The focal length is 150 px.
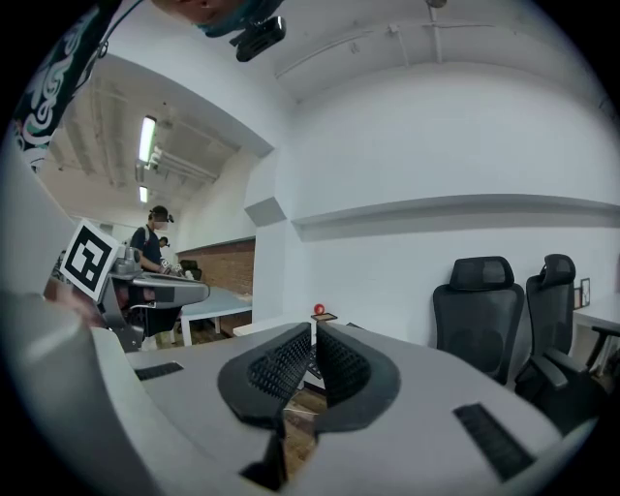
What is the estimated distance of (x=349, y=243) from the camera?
3.396 feet

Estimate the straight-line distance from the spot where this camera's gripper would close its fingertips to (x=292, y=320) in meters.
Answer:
0.936

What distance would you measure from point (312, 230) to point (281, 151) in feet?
2.486

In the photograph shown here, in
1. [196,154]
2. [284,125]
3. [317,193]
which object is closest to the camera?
[317,193]

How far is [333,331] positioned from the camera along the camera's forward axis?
0.092 metres

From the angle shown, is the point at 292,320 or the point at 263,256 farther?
the point at 263,256

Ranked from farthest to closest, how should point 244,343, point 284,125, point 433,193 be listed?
1. point 284,125
2. point 433,193
3. point 244,343

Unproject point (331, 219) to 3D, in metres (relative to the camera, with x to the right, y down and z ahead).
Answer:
(0.152, -0.215, 1.103)

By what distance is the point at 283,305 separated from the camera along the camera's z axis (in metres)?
1.066

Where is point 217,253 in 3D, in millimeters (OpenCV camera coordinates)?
(-1619, 100, 2265)

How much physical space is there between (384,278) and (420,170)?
0.701 m

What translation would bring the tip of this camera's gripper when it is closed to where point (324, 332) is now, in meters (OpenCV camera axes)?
(0.016, 0.007, -0.012)

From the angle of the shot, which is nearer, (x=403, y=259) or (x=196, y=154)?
(x=403, y=259)

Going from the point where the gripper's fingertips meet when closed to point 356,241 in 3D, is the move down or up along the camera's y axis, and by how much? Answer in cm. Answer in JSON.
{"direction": "up", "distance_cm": 9.4}

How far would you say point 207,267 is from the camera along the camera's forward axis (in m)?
2.451

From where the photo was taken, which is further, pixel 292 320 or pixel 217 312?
pixel 217 312

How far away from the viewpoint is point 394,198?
755mm

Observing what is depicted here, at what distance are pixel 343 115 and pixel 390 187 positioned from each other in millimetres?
854

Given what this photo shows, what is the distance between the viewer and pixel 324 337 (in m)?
0.094

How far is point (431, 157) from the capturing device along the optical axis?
0.645 metres

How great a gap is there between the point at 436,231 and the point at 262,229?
135.6 centimetres

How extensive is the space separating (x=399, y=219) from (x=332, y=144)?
772mm

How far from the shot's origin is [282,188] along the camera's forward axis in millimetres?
1130

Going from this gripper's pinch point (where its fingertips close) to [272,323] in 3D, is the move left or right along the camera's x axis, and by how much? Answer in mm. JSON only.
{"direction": "left", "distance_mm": 244}

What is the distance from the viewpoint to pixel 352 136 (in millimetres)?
945

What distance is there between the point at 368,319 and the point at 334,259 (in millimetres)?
484

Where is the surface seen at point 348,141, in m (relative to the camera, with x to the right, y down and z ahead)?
(0.276, -0.803, 0.958)
